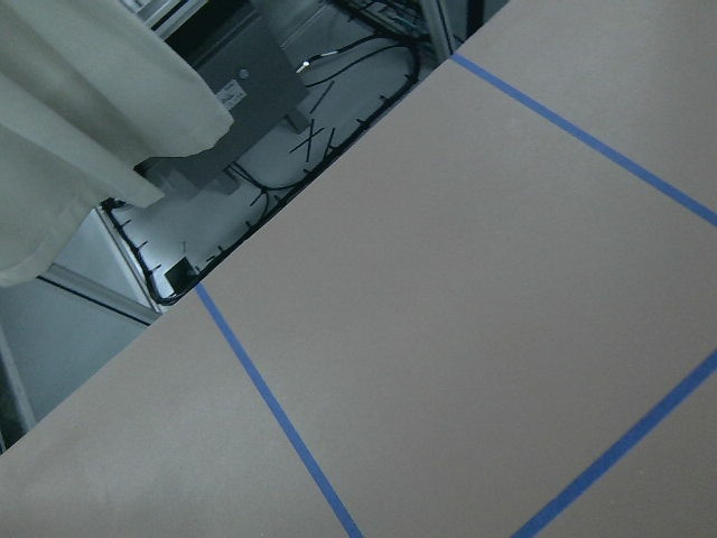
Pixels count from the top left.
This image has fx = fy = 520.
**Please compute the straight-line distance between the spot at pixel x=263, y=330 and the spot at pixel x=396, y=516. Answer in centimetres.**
About 22.4 cm apart.

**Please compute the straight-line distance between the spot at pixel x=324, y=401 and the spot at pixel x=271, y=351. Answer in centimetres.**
About 8.1 cm apart.

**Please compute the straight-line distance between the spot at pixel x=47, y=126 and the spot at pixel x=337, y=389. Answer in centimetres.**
About 72.7 cm apart.

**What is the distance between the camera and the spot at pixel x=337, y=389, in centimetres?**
Its depth is about 49.2 cm.

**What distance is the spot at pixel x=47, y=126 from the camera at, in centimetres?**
I'd say 87.4 cm.

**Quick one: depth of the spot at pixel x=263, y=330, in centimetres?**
Estimated at 54.6 cm.

